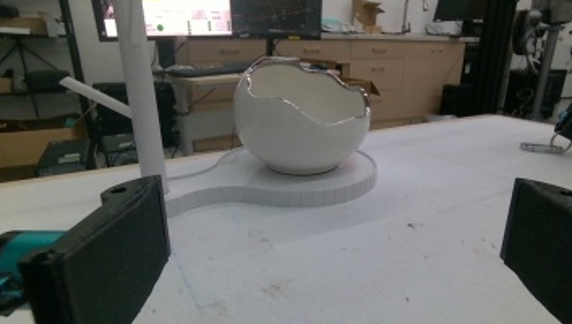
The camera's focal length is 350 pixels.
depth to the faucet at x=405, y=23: 3180 millimetres
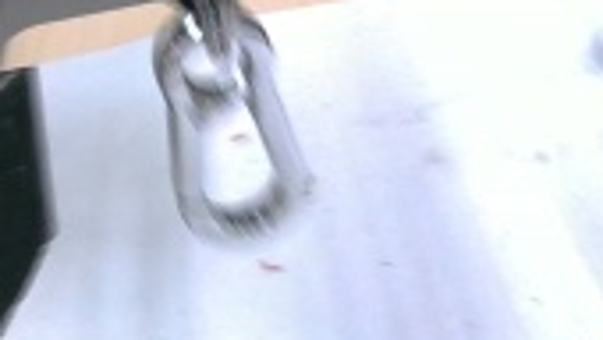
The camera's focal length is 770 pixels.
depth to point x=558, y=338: 323 millimetres
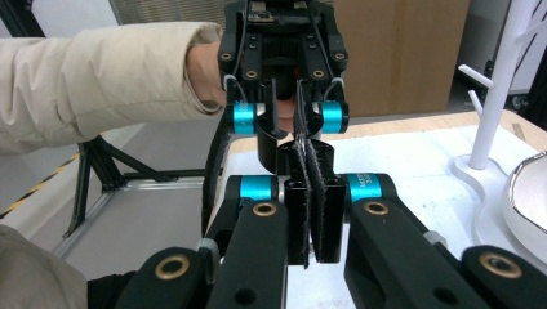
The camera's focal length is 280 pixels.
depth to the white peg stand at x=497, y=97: 344 millimetres
